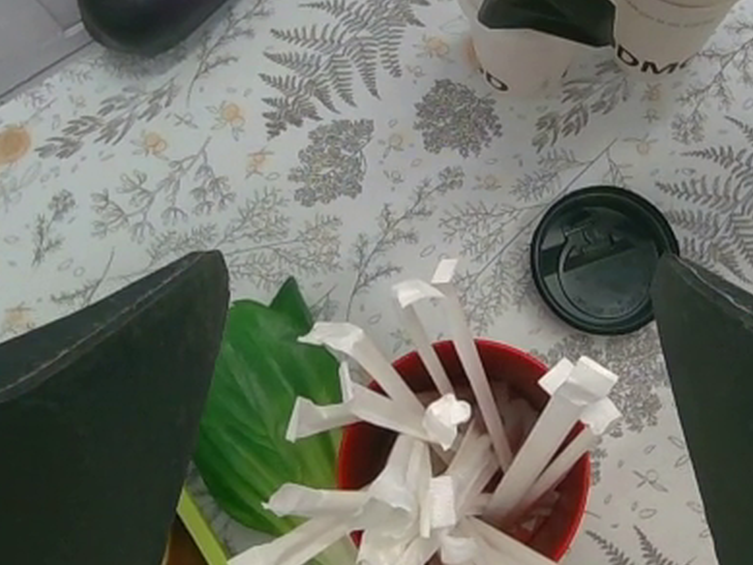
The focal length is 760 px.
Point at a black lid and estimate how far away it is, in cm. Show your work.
Position in the image: (602, 240)
Edge pixels: (572, 326), (627, 190)
Size in pixels = √((627 − 572)² + (326 − 190)²) = 147 px
Physical size ≈ 9.3 cm
Distance = focal length × physical size / size in pixels = 760 × 9.3 / 147 = 48.1 cm
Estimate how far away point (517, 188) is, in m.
0.515
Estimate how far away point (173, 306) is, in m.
0.122
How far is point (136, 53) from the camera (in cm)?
53.7
